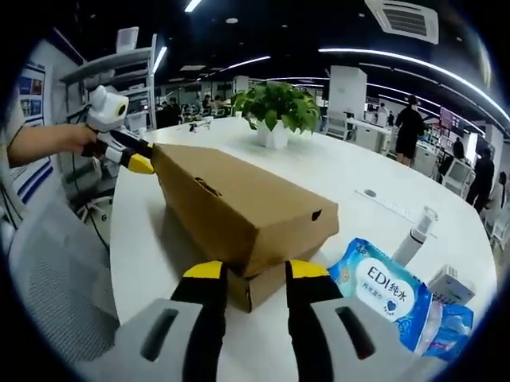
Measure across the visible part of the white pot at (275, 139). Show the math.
Real size ≈ 14.1 cm
Edge pixels: (257, 134), (289, 134)
Size in the image = 289 - 257 = 32 px
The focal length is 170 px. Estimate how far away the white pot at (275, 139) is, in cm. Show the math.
Distance from the camera = focal length × real size / size in the image = 170 × 14.1 / 32 = 74.9 cm
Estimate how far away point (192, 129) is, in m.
1.086
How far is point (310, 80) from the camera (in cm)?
497.8
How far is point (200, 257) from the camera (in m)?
0.229
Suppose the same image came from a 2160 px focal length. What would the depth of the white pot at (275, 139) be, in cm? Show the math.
Distance from the camera = focal length × real size / size in the image = 2160 × 14.1 / 32 = 951.8 cm
